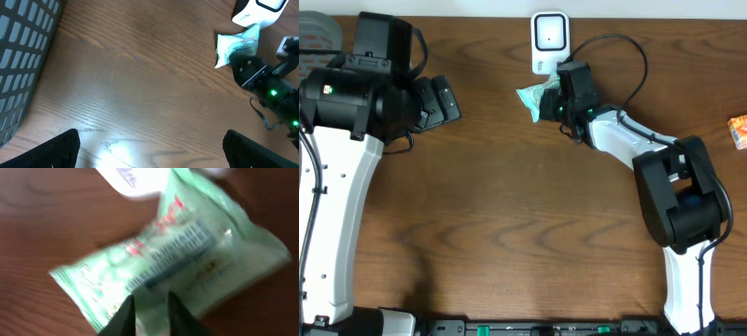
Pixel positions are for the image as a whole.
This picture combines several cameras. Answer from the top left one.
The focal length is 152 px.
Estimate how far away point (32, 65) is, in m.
0.276
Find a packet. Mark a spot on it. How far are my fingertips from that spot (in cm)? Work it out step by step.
Where the fingertips would meet: pixel (148, 137), depth ≈ 9.5 cm
Packet: pixel (236, 46), depth ≈ 38.7 cm
Forward = object depth − fingertip depth = 38.7 − 9.5 = 29.2 cm
Right of the fingertips ≈ 22.2 cm
Down from the fingertips ≈ -13.0 cm
Distance = √(forward² + right² + down²) = √(29.2² + 22.2² + (-13.0)²) = 38.9 cm
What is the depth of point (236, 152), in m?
0.083
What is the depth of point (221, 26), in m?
0.399
